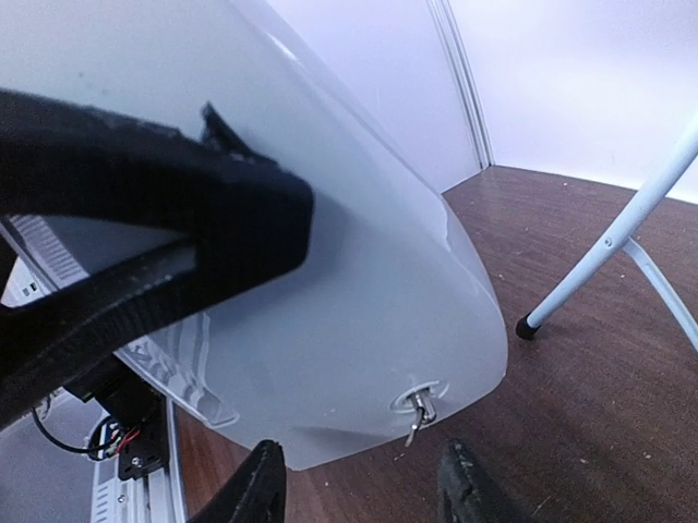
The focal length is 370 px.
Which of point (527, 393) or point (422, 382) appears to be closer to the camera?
point (422, 382)

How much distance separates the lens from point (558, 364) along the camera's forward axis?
0.28 meters

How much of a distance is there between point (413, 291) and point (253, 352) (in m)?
0.04

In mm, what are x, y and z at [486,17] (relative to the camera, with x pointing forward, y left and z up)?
(560, -248, 450)

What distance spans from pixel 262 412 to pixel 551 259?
15.75 inches

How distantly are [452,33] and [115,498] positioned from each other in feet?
3.02

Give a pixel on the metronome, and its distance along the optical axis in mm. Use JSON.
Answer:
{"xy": [360, 283], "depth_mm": 71}

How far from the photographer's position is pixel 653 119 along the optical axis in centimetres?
39.1

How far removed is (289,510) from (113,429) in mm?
300

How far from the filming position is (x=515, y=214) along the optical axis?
0.52 metres

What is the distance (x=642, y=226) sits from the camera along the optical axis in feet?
1.23

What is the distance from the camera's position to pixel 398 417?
0.383 ft

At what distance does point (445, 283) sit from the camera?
0.08 meters

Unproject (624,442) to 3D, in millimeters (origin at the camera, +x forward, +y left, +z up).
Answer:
(190, -191, -130)

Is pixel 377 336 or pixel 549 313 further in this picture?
pixel 549 313

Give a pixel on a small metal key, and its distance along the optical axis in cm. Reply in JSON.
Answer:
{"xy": [420, 412], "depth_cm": 11.4}

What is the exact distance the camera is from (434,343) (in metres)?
0.09

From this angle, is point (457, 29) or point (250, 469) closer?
point (250, 469)

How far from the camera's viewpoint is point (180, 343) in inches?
2.85
